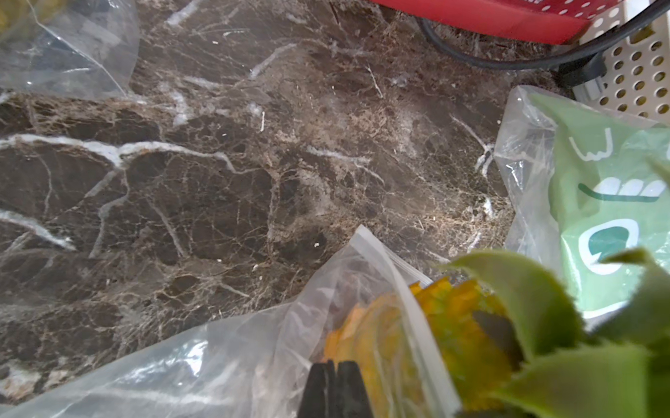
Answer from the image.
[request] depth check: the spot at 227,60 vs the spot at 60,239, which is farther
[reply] The spot at 227,60
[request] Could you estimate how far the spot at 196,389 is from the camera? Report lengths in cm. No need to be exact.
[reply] 18cm
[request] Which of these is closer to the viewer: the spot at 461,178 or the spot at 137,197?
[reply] The spot at 137,197
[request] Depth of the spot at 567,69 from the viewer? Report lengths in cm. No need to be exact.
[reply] 33cm
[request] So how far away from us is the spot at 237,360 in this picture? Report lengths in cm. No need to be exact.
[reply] 18cm
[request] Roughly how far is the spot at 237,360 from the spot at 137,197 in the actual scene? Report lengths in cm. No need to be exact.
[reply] 10cm
